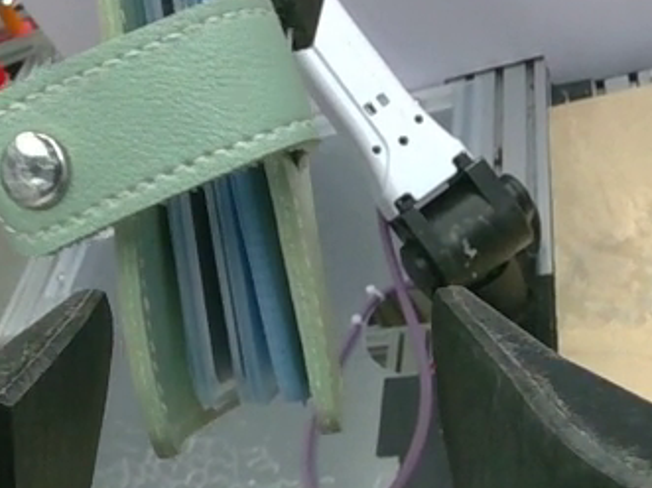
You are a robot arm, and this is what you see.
In camera coordinates, the wallet near (296, 258) has a depth of 0.12 m.
The surface at (247, 416) sits 0.70 m from the camera.
The actual distance between the wallet near (296, 258) and the surface at (115, 166) is close to 0.03 m.
Comparing how far the surface at (115, 166) and the surface at (6, 0) are from the camera, the farther is the surface at (6, 0).
The surface at (6, 0) and the surface at (473, 235) sit about 1.28 m from each other.
